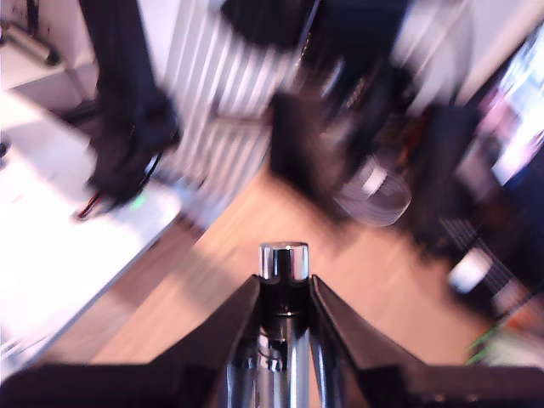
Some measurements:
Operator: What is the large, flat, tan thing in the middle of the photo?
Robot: It looks like a tabletop.
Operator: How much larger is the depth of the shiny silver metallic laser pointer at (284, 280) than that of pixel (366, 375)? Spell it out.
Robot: Five centimetres.
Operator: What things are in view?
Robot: Black gripper, shiny metal cylinder, tan tabletop, white surface, blurry dark equipment
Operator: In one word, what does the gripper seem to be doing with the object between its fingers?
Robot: Holding
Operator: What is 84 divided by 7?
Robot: 84 divided by 7 is 12.
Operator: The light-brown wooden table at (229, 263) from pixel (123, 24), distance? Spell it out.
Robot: Thirty-one centimetres.
